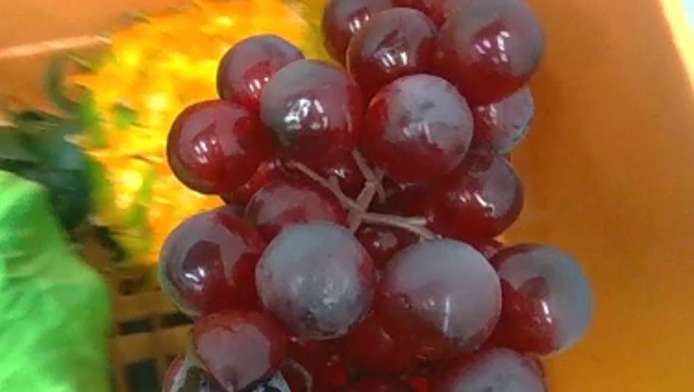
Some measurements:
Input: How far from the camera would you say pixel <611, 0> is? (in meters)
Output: about 0.198 metres
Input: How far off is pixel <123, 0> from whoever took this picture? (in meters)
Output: about 0.268 metres
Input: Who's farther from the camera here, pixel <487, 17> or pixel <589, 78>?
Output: pixel <589, 78>
